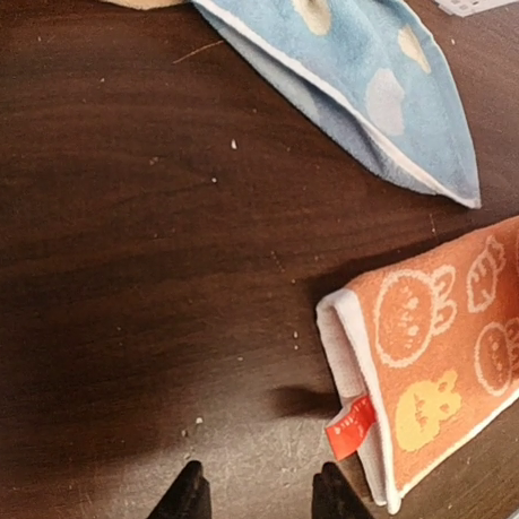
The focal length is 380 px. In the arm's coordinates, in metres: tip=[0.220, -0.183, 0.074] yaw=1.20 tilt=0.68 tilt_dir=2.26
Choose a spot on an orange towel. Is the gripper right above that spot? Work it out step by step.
Orange towel: pixel (444, 334)
Going straight down, the gripper lands at: (205, 429)
Error right in the picture ~ 0.134 m
Error up in the picture ~ 0.040 m
Picture right, in the arm's axes = (cos(yaw), sin(yaw)) = (cos(1.20), sin(1.20)) = (0.362, 0.932)
Picture up, in the arm's axes = (-sin(yaw), cos(yaw)) = (-0.932, 0.362)
Move = error right * picture right + error up * picture up = 0.134 * (0.362, 0.932) + 0.040 * (-0.932, 0.362) = (0.011, 0.139) m
Target = tip + move = (0.220, -0.183) + (0.011, 0.139) = (0.231, -0.044) m
Distance to move = sqrt(0.011**2 + 0.139**2) = 0.139 m
Lined up (within 0.02 m)? 0.139 >= 0.02, so no
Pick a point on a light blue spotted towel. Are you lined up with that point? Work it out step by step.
Light blue spotted towel: pixel (359, 65)
Going straight down, the gripper lands at: (205, 429)
Error right in the picture ~ 0.071 m
Error up in the picture ~ 0.183 m
Picture right, in the arm's axes = (cos(yaw), sin(yaw)) = (cos(1.20), sin(1.20)) = (0.362, 0.932)
Picture up, in the arm's axes = (-sin(yaw), cos(yaw)) = (-0.932, 0.362)
Move = error right * picture right + error up * picture up = 0.071 * (0.362, 0.932) + 0.183 * (-0.932, 0.362) = (-0.145, 0.132) m
Target = tip + move = (0.220, -0.183) + (-0.145, 0.132) = (0.075, -0.051) m
Distance to move = sqrt((-0.145)**2 + 0.132**2) = 0.196 m
Lined up (within 0.02 m)? 0.196 >= 0.02, so no
